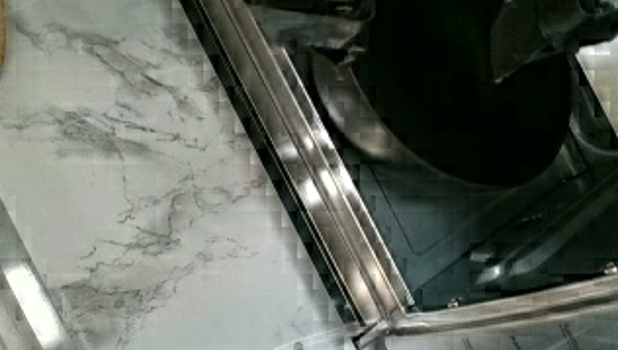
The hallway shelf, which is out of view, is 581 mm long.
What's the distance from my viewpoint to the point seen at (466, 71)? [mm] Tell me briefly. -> 388 millimetres.
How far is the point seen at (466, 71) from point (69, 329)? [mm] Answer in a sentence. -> It's about 275 millimetres.
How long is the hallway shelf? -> The hallway shelf is 581 mm long.
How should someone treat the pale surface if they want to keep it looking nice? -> wipe gently, avoid scratching it
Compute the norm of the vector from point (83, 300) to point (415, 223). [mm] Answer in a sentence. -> It comes to 189 millimetres.
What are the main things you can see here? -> marbled surface, metal rails, dark round object
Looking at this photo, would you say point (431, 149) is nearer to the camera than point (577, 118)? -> yep
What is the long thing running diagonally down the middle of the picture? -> It is a shiny, silver-coloured metal rail or edge strip.
